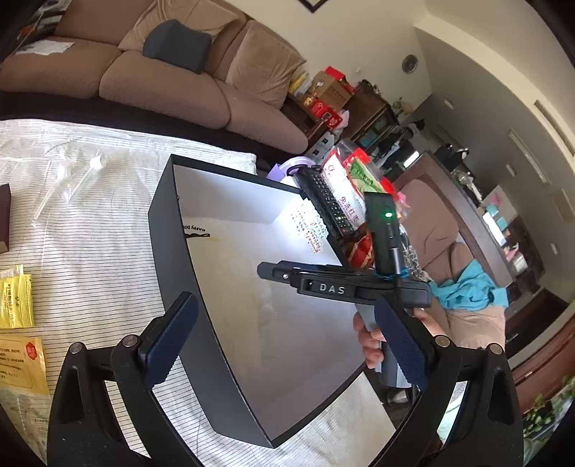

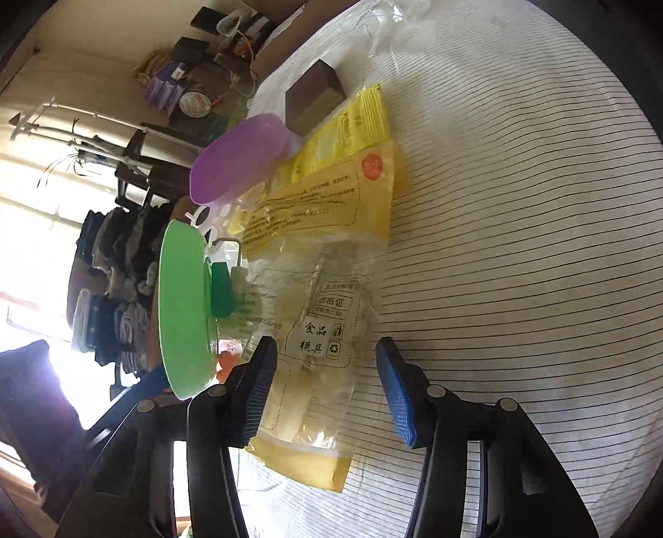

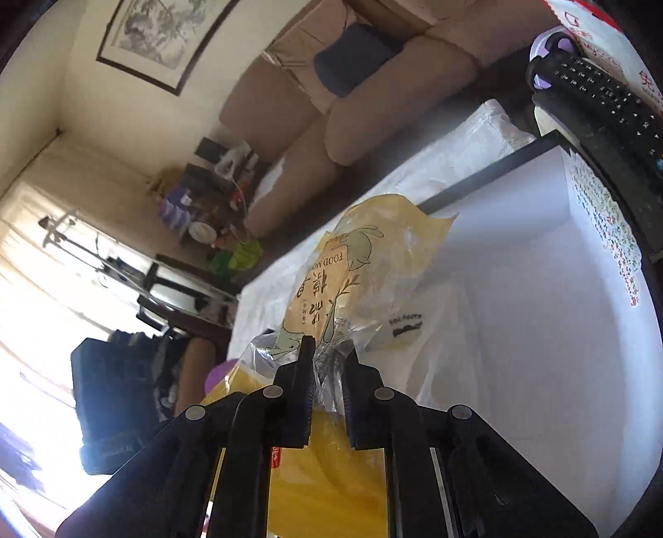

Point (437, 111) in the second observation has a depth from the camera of 5.3 inches.
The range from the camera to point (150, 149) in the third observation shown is 60.7 inches.
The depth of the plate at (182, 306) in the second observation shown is 5.0 inches.
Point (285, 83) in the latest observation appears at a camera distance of 41.2 inches.
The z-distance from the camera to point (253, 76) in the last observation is 41.4 inches.
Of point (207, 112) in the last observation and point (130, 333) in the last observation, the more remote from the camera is point (207, 112) in the last observation.
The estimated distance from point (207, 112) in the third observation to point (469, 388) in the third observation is 76.8 inches.
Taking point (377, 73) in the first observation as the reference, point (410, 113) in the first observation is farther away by 25.9 inches.
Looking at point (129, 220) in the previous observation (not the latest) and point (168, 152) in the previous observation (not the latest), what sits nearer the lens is point (129, 220) in the previous observation (not the latest).
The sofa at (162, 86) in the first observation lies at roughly 25.5 inches from the camera.
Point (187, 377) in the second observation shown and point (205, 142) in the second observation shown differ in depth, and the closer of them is point (187, 377) in the second observation shown.
